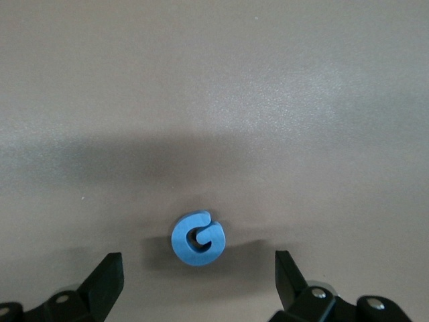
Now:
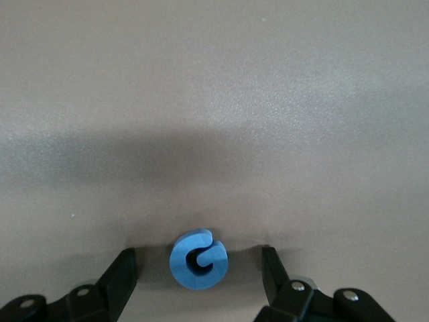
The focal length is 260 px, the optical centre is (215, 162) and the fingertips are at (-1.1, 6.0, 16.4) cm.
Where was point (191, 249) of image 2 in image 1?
[191, 228]
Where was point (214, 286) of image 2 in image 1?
[213, 263]
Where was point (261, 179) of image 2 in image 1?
[261, 175]
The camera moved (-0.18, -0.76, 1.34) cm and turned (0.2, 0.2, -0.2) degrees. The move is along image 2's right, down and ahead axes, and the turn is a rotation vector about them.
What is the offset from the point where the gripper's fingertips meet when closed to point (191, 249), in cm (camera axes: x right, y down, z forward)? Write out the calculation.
Same point in image 1: (191, 228)
Lens distortion: small
Corrected for the turn = (191, 228) rotated by (-0.2, -0.2, 0.2) degrees = (190, 229)
Parallax in y = 229 − 249 = -20 px
Pixels from centre = 229 − 162 = 67 px
Depth = (focal length × move down − pixels from centre × move ahead) / parallax = (260 × (-0.76) − 67 × 1.34) / (-20) = (-197.6 − 89.78) / (-20) = -287.38 / (-20) = 14.4 cm
Right of the camera = (x − centre x) × depth / focal length = (191 − 215) × 14.4 / 260 = -1.3 cm
Down from the camera = (y − centre y) × depth / focal length = (249 − 162) × 14.4 / 260 = 4.8 cm
From the fingertips = (right, down, depth) − fingertips = (-1.3, 4.8, 14.4) − (-1.1, 6.0, 16.4) = (-0.2, -1.2, -2.0) cm
Is that point where the fingertips would close? maybe
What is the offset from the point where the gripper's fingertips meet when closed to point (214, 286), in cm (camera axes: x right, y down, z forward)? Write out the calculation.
Same point in image 1: (213, 263)
Lens distortion: small
Corrected for the turn = (213, 263) rotated by (-0.2, -0.2, 0.2) degrees = (212, 264)
Parallax in y = 264 − 286 = -22 px
Pixels from centre = 264 − 162 = 102 px
Depth = (focal length × move down − pixels from centre × move ahead) / parallax = (260 × (-0.76) − 102 × 1.34) / (-22) = (-197.6 − 136.68) / (-22) = -334.28 / (-22) = 15.2 cm
Right of the camera = (x − centre x) × depth / focal length = (214 − 215) × 15.2 / 260 = -0.1 cm
Down from the camera = (y − centre y) × depth / focal length = (286 − 162) × 15.2 / 260 = 7.2 cm
From the fingertips = (right, down, depth) − fingertips = (-0.1, 7.2, 15.2) − (-1.1, 6.0, 16.4) = (1.0, 1.2, -1.2) cm
Is that point where the fingertips would close? maybe
